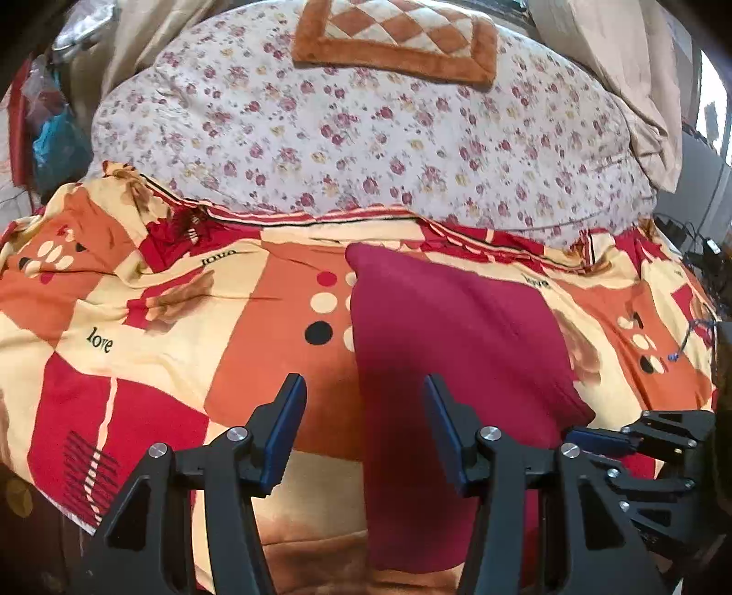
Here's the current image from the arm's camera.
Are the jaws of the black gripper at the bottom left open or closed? The jaws of the gripper at the bottom left are open.
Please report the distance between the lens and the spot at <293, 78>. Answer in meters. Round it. ~0.39m
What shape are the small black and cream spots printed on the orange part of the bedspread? Round, like dots
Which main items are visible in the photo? The photo shows a maroon cloth, a multicoloured patterned bedspread, a large floral-covered bundle, a checked orange and cream textile, hanging beige fabric and black robotic grippers.
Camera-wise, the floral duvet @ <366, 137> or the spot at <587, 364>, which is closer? the spot at <587, 364>
